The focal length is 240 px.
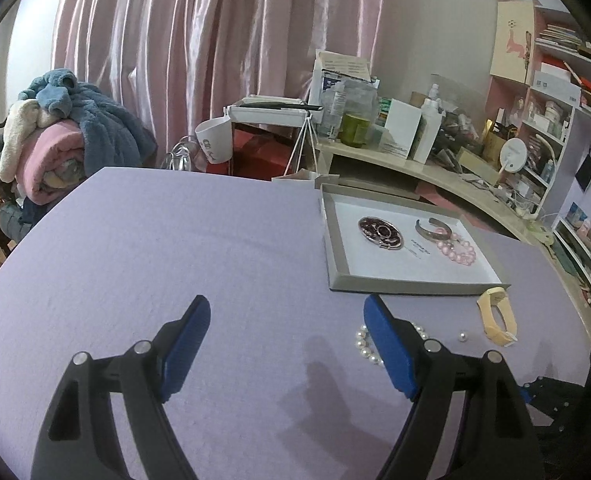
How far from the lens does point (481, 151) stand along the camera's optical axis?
87.5 centimetres

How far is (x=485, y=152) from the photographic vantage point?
2.842 ft

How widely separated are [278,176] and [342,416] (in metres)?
0.624

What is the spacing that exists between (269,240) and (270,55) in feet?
2.686

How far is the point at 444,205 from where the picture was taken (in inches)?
27.19

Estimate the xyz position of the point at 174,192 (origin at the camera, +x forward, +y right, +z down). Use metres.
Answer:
(0.337, -0.188, -0.073)

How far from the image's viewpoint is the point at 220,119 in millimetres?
562

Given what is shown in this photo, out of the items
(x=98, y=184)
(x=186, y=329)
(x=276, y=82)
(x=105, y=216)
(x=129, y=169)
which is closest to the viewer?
(x=186, y=329)

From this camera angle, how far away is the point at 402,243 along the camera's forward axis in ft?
1.066

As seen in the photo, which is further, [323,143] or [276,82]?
[276,82]

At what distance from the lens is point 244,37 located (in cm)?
68.9

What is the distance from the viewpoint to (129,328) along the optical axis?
0.166 meters

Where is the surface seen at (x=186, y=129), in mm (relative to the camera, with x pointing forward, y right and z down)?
(895, -475, -486)

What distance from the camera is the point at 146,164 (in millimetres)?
906

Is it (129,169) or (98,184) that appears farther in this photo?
(129,169)

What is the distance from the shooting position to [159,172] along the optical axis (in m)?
0.382

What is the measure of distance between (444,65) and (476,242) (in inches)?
38.80

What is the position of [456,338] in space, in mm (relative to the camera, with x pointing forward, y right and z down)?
(208, 181, 110)

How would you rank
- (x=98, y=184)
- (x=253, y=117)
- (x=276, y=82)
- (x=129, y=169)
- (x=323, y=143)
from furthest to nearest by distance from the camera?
(x=276, y=82) > (x=323, y=143) > (x=253, y=117) > (x=129, y=169) > (x=98, y=184)

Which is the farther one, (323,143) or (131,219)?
(323,143)

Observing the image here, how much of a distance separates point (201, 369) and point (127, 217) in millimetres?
239

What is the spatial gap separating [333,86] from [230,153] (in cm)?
36.2

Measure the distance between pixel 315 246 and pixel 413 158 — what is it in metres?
0.681
